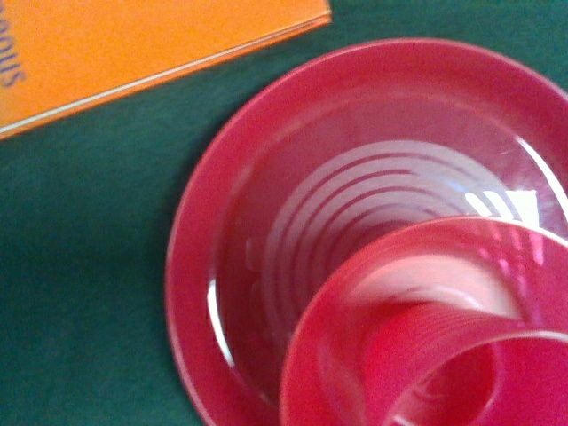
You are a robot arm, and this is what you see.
[request] How much is the distance from the point at x=89, y=256 to the orange-covered book at pixel x=134, y=45? Give it in cm. Format: JSON
[reply] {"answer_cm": 8.8}
[request] Point to the pink cup. Format: JSON
[reply] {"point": [426, 356]}
[request] what depth is the pink plate at pixel x=214, y=267 at
Give it in cm. Format: JSON
[reply] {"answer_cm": 22.1}
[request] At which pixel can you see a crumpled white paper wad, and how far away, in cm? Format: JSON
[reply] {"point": null, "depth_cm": null}
